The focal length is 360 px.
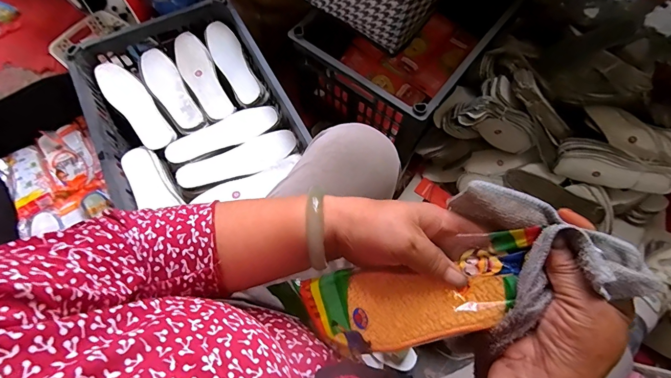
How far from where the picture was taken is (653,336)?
77.5 cm

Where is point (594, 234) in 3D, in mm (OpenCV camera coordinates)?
(177, 31, 246)

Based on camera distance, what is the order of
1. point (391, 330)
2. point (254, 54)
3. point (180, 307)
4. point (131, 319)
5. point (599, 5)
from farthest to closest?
point (599, 5) → point (254, 54) → point (391, 330) → point (180, 307) → point (131, 319)

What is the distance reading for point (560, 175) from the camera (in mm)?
846

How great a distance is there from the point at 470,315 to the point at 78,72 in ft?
2.735

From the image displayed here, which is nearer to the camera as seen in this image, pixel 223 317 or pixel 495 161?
pixel 223 317

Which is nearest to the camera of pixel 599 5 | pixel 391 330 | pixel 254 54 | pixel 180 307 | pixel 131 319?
pixel 131 319

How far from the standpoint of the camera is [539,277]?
0.257m

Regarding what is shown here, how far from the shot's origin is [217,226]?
0.301 metres

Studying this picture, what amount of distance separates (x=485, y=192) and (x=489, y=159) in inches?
26.76

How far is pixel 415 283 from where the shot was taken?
0.294 metres

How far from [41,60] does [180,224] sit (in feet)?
3.630

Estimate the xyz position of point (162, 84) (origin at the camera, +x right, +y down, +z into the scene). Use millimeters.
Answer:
(-368, -221, 765)

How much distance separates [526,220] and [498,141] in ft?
2.154

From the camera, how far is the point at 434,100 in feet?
2.261

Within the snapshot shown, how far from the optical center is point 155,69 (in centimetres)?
77.5

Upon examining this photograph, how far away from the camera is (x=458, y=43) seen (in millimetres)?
989

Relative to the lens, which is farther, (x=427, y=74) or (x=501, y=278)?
(x=427, y=74)

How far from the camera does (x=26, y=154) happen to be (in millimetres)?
881

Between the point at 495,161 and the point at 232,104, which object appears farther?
the point at 495,161

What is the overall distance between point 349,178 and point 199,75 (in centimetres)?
51.8

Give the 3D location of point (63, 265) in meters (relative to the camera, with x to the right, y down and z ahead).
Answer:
(-0.179, 0.050, 0.237)

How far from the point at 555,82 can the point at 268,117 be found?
0.736 metres
